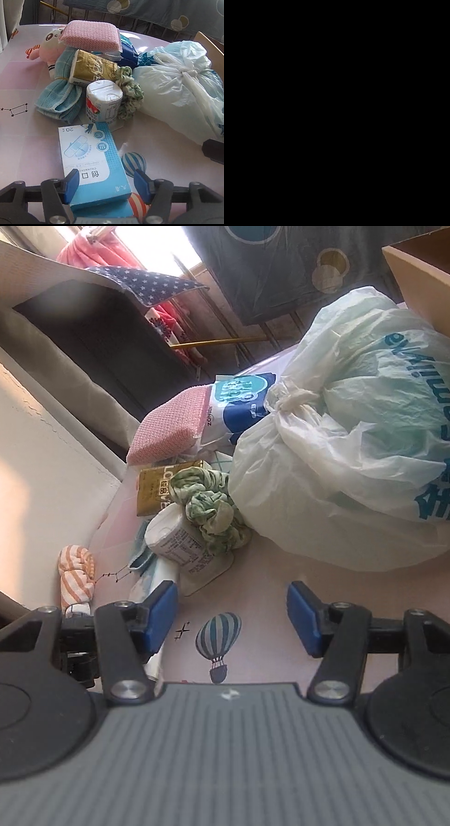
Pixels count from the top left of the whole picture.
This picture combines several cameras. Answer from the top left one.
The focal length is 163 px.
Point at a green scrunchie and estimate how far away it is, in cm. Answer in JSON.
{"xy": [130, 94], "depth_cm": 22.4}
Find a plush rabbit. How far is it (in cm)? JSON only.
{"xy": [48, 46], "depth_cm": 26.8}
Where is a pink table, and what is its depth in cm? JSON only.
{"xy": [171, 160], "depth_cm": 24.2}
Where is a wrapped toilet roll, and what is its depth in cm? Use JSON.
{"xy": [103, 101], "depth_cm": 20.4}
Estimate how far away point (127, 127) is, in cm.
26.0
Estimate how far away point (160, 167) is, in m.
0.23
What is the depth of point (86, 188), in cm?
15.0
